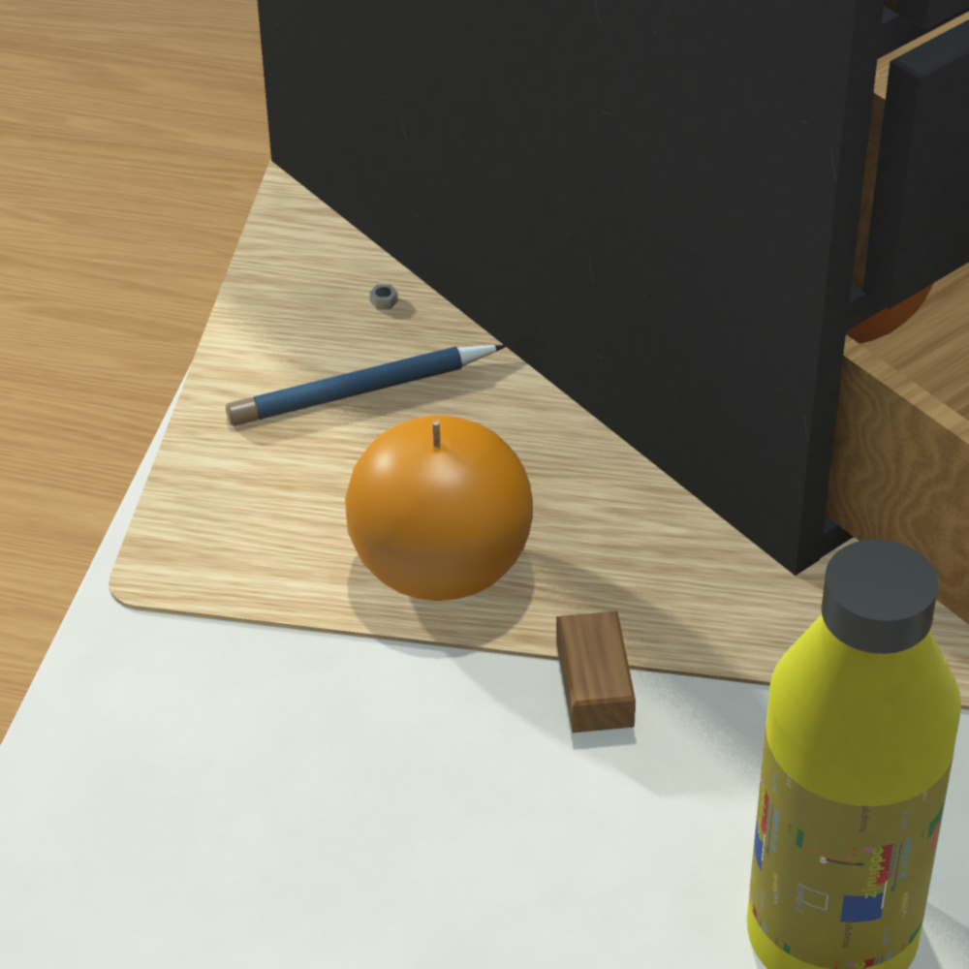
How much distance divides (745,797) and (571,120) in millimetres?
238

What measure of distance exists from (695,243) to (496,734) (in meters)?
0.176

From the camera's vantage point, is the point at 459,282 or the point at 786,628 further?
the point at 459,282

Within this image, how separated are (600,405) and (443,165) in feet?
0.356

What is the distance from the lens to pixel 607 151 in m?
0.857

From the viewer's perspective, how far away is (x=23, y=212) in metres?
2.489

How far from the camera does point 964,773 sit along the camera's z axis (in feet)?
2.700

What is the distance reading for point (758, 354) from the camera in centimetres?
84.0

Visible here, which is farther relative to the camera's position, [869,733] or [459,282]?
[459,282]

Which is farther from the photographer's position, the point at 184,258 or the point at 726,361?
the point at 184,258

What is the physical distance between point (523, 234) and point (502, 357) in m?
0.062

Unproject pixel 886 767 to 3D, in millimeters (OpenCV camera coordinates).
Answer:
(109, 77, 686)

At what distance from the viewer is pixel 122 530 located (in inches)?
35.76

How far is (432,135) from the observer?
94.5 centimetres

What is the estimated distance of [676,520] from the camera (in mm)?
905

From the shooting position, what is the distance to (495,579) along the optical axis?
86.1 cm

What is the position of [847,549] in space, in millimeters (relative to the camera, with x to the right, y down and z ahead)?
(98, 18, 680)
